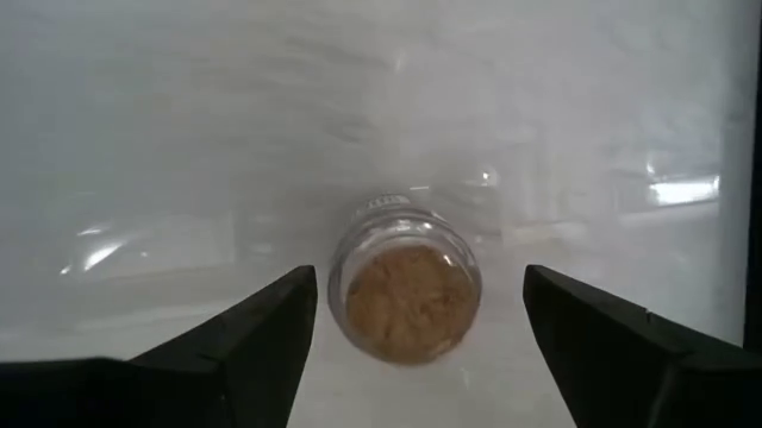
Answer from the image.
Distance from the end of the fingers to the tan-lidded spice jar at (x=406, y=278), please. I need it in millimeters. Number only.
21
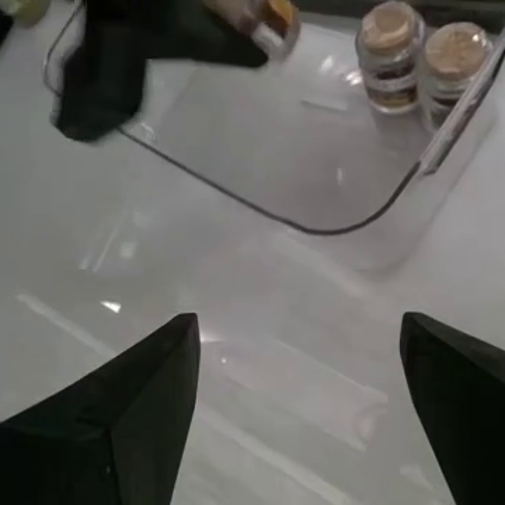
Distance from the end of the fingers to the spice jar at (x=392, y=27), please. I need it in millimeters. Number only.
208
